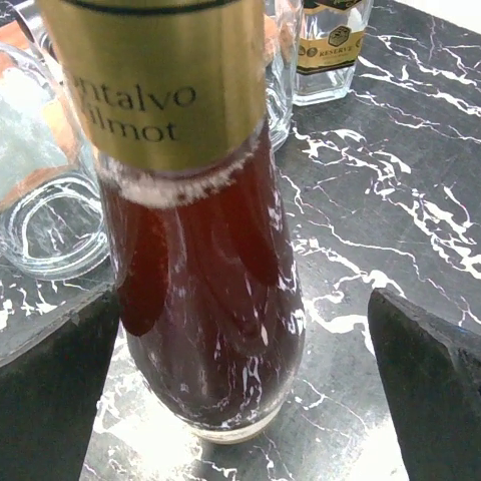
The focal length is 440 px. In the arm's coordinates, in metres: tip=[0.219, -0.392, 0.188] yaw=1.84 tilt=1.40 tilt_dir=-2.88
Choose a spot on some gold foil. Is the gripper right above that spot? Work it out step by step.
Gold foil: at (161, 57)
Spot straight below the gripper: (242, 296)
Error right in the image ~ -0.012 m
Error up in the image ~ -0.004 m
Image right, in the arm's axes = (cos(yaw), sin(yaw)) = (cos(1.84), sin(1.84)) = (-0.266, 0.964)
Image up, in the arm's axes = (-sin(yaw), cos(yaw)) = (-0.964, -0.266)
Move = error right * image right + error up * image up = -0.012 * (-0.266, 0.964) + (-0.004) * (-0.964, -0.266) = (0.007, -0.011) m
New position = tip + move = (0.219, -0.392) + (0.007, -0.011) = (0.226, -0.403) m
Length of the move = sqrt(0.007**2 + (-0.011)**2) = 0.013 m
Lined up (within 0.02 m)? 0.013 < 0.02, so yes
